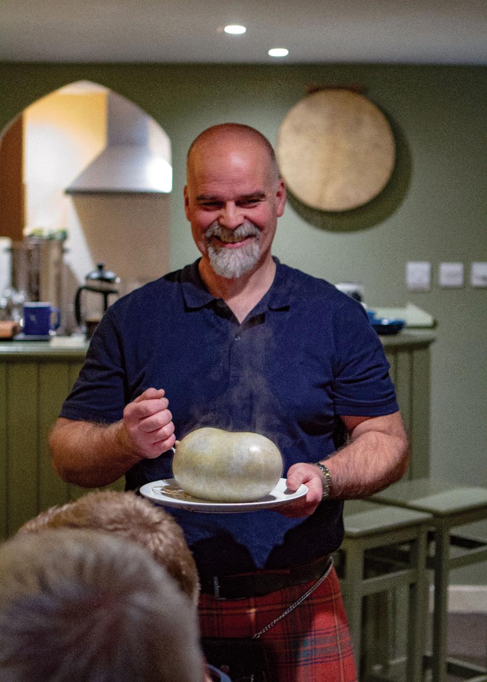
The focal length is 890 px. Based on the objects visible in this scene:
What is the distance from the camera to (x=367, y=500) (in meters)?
3.02

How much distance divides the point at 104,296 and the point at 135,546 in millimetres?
3482

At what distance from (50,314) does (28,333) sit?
12cm

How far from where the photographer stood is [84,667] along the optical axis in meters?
0.41

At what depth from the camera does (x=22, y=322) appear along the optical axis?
408 cm

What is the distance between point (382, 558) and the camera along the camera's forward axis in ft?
10.1

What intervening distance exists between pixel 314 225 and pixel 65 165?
2.83 meters

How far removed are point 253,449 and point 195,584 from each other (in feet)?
1.45

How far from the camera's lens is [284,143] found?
13.9 feet

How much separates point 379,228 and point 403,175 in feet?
0.91

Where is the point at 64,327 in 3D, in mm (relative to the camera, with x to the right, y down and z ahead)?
(-1068, -81, 5336)

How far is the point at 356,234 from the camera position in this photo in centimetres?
434

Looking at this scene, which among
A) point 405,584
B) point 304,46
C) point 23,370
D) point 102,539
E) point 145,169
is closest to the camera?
point 102,539

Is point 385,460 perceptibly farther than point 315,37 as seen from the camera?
No

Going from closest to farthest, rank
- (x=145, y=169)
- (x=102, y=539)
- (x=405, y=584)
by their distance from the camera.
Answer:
(x=102, y=539)
(x=405, y=584)
(x=145, y=169)

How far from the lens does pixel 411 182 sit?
4.30 m

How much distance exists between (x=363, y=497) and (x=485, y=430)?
2959 millimetres

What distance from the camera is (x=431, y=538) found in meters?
3.17

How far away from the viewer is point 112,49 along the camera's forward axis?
13.2 feet

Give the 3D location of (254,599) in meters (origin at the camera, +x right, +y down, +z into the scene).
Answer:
(0.02, 0.44, 1.51)

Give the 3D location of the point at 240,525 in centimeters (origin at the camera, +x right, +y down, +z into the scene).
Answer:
(-1, 31, 150)

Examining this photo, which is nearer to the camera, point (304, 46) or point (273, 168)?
point (273, 168)

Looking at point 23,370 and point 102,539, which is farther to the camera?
point 23,370
